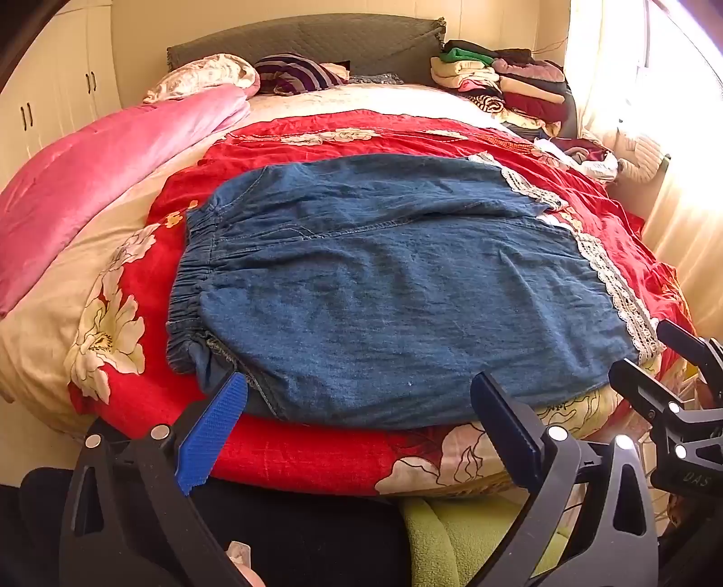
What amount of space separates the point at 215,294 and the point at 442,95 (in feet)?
4.912

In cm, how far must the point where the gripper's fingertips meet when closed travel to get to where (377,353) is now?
6.1

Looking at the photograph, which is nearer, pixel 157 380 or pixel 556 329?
pixel 157 380

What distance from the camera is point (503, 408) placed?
0.266 ft

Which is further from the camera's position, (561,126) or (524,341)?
(561,126)

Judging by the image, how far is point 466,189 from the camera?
13.44 inches

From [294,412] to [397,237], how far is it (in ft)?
0.576

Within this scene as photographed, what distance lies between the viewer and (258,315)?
0.643 feet

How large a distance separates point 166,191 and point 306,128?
36.8 cm

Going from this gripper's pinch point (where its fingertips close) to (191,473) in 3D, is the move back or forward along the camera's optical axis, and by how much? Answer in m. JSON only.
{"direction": "back", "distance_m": 0.072}

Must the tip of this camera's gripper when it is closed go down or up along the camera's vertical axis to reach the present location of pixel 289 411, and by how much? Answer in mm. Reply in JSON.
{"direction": "down", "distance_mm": 37}

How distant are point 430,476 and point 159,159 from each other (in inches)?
31.76

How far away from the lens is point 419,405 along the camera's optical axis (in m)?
0.172

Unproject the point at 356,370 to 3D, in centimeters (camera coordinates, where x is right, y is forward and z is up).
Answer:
(-0.2, 18.2, -4.8)

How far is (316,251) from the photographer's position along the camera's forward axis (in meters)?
0.236

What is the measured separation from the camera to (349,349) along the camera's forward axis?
0.628 feet

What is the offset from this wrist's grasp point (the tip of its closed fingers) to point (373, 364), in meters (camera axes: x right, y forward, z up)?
(0.010, 0.055, -0.010)

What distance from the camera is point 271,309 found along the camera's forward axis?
0.202 m

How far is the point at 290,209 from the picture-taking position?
277mm

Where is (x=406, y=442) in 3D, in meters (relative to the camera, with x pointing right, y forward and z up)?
(0.032, 0.170, -0.098)

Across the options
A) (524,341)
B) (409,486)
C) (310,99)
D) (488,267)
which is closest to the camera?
(409,486)

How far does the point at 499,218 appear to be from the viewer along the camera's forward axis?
0.285 m

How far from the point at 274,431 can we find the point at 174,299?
0.454 ft

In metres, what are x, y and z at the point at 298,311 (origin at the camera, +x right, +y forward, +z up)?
(-0.046, 0.205, -0.010)

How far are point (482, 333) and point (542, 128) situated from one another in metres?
1.915

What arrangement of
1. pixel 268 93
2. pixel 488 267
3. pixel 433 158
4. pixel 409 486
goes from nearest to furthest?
pixel 409 486
pixel 488 267
pixel 433 158
pixel 268 93

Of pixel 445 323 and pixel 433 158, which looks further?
pixel 433 158
